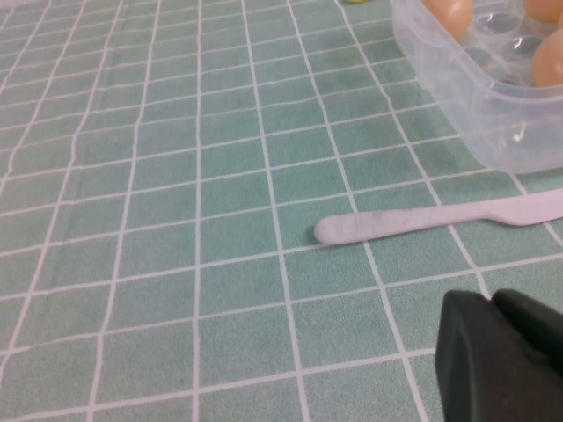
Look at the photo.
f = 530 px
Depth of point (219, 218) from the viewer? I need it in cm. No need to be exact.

Approx. 34 centimeters.

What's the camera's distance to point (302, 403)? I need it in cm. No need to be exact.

Approx. 24 centimeters.

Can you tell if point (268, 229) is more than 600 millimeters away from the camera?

No.

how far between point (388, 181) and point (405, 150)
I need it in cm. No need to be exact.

Approx. 3 centimeters.

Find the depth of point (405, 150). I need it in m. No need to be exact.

Approx. 0.36 meters.

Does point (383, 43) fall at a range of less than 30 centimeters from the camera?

No.

